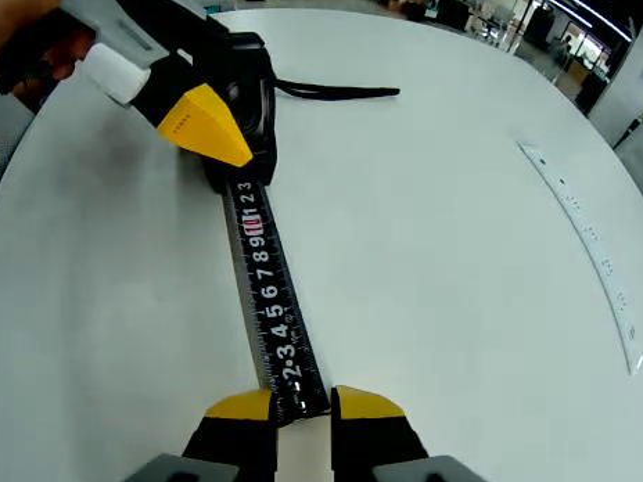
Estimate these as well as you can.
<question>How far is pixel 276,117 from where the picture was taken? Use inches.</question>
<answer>8.8 inches.</answer>
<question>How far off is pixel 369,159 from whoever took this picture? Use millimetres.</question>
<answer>210 millimetres.</answer>
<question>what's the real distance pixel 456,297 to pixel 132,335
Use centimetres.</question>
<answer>18.3 centimetres.</answer>
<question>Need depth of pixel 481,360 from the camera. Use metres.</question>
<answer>0.142 metres.</answer>
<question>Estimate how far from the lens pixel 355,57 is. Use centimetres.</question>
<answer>31.7 centimetres.</answer>
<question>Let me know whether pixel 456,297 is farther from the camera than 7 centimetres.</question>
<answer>Yes.</answer>
